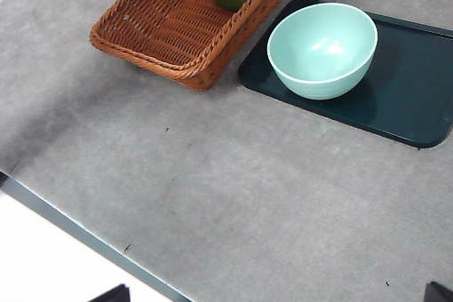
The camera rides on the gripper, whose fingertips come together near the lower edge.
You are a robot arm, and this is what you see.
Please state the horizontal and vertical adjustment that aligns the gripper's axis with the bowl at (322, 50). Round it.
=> It's 6 cm right and 6 cm up in the gripper's frame.
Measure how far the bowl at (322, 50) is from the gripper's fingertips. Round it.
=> 43 cm in a straight line.
